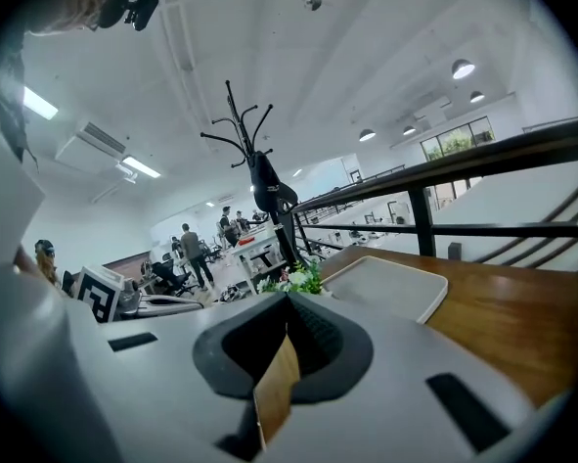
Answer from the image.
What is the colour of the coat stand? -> The coat stand is black.
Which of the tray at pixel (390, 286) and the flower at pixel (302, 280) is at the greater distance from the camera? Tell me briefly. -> The tray is farther.
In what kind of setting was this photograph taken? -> It was taken indoors, in a large, bright room that resembles an office or workshop.
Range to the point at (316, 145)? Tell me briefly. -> The depth is 13.3ft.
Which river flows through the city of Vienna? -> The Danube.
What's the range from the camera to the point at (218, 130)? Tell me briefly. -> About 9.5ft.
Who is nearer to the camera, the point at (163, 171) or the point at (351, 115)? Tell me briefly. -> The point at (163, 171), I think.
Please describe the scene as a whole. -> The photograph shows a wide-angle view of a spacious white interior, with parts of a grey gripper filling the foreground. Beyond it are a light-coloured tray on a wooden surface, a small cluster of flowers and greenery, and a dark railing. Several people and various pieces of equipment are visible in the background.
